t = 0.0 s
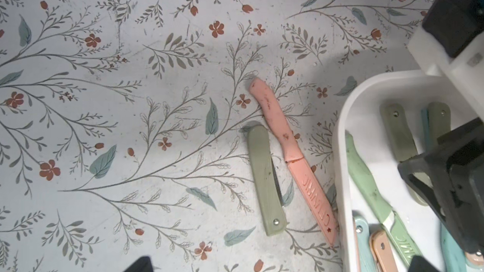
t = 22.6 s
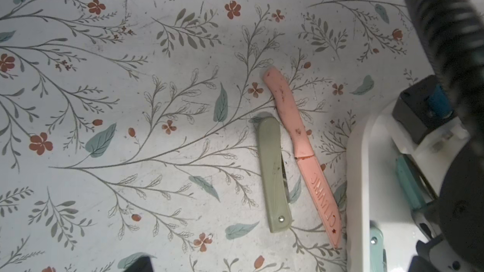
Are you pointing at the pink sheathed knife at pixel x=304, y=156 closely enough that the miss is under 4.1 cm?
no
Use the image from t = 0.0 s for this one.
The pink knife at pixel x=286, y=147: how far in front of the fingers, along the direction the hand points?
about 15.6 cm
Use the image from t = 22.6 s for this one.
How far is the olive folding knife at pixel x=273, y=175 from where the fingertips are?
about 14.5 cm
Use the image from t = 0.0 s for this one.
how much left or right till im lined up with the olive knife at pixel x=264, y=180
left: 1.4 cm
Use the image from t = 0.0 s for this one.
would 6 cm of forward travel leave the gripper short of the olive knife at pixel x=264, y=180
yes
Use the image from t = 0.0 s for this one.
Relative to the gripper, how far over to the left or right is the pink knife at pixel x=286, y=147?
right: 0.7 cm
